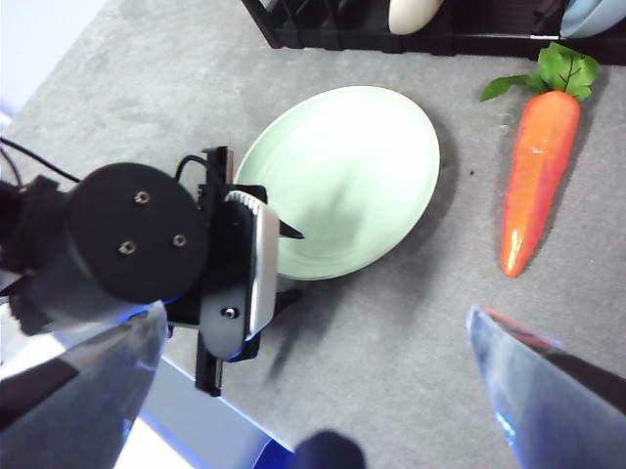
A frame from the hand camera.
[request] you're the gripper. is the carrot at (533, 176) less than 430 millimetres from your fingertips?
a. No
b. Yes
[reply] b
